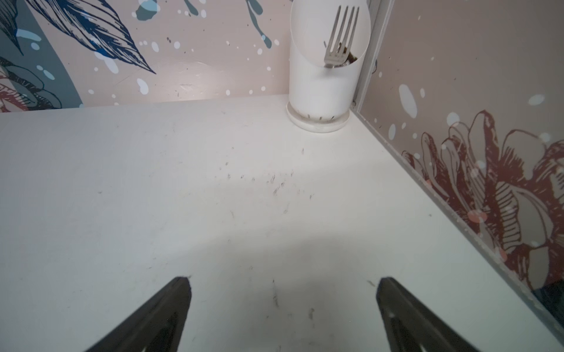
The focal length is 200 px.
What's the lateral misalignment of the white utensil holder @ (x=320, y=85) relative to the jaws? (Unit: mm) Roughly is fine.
55 millimeters right
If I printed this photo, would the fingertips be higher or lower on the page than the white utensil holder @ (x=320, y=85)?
lower
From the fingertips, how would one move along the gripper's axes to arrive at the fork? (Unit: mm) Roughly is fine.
79 millimeters right, 130 millimeters up and 270 millimeters forward
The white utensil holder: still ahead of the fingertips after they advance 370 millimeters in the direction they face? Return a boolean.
false
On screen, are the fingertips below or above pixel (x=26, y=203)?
below
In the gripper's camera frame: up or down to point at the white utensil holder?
up
